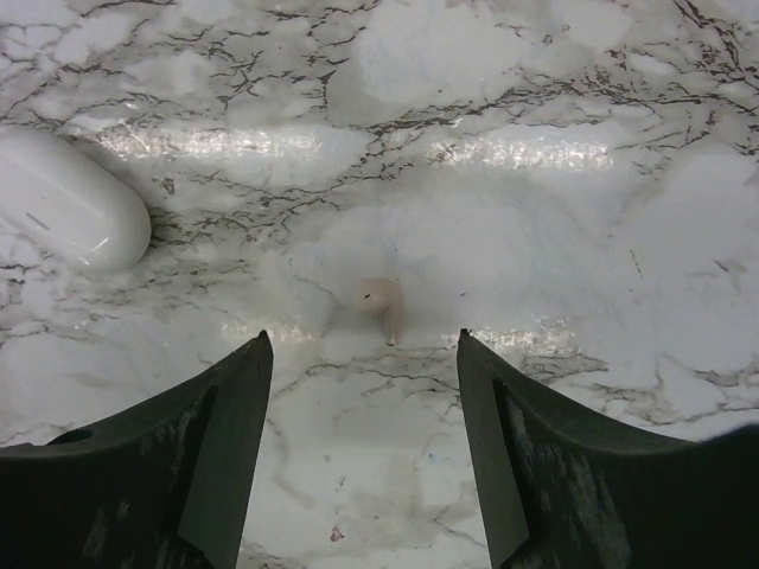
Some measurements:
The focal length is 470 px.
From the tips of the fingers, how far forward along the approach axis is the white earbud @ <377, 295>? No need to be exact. The white earbud @ <377, 295> is 2 in ahead.
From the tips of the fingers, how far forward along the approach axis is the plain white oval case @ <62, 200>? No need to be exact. The plain white oval case @ <62, 200> is 2 in ahead.
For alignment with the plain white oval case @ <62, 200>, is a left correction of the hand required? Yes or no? Yes.
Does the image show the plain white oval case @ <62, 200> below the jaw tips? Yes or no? No.
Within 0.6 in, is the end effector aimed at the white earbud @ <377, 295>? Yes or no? No.
